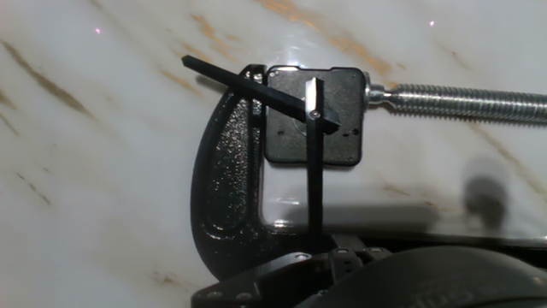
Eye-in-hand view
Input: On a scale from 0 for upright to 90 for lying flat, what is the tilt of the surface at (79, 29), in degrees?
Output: 90
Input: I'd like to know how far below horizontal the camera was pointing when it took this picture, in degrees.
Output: 88
